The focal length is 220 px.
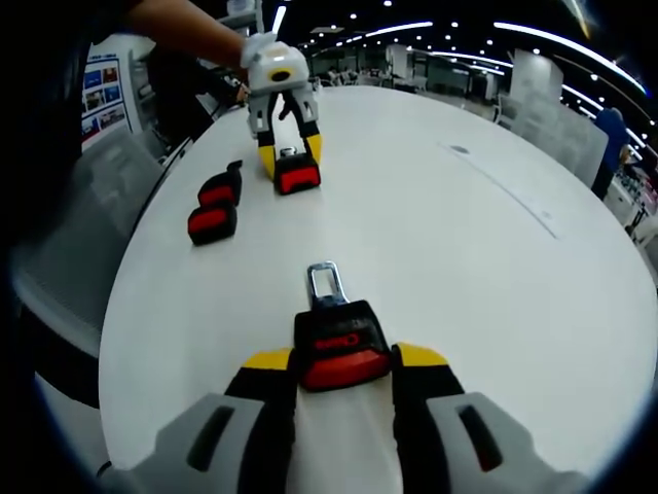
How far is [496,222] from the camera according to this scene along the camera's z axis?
0.194 m

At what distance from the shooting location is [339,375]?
93 millimetres

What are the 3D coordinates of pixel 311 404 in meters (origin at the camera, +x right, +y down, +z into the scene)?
(-0.014, 0.088, 0.100)

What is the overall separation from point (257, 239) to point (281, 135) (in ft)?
1.109

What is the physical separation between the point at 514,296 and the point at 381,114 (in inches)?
22.98

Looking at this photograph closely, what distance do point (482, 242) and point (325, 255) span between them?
15.1cm

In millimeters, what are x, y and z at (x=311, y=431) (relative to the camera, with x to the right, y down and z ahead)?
(-14, 100, 89)

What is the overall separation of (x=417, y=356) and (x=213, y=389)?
4.95 inches

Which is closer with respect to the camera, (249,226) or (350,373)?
(350,373)

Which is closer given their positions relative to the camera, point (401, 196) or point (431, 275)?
point (431, 275)

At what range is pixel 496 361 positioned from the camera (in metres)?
0.102

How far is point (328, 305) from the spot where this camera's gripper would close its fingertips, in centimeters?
3.0

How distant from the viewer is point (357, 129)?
0.415m

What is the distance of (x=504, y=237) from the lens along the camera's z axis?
0.586 ft

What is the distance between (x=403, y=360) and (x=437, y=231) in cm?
14.1

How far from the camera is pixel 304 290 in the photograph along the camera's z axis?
0.154 m

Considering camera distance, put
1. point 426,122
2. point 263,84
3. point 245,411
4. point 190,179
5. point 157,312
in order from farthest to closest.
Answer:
1. point 426,122
2. point 190,179
3. point 263,84
4. point 157,312
5. point 245,411

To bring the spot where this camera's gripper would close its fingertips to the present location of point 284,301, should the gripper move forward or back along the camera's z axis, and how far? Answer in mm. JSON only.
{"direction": "forward", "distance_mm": 23}

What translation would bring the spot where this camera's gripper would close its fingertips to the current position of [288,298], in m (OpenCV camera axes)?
(-0.038, -0.027, 0.025)

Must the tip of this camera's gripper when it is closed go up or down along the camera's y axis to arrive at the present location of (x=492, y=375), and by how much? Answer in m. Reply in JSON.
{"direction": "down", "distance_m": 0.020}

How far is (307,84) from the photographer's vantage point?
0.740ft

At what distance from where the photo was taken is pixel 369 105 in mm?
640

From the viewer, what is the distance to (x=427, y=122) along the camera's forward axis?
0.475m

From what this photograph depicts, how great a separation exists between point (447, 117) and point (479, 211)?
1.886 feet

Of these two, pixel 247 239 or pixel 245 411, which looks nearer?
pixel 245 411

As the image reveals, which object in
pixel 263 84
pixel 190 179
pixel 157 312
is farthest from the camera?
pixel 190 179

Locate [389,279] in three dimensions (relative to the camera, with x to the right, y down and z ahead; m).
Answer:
(0.039, 0.021, 0.156)
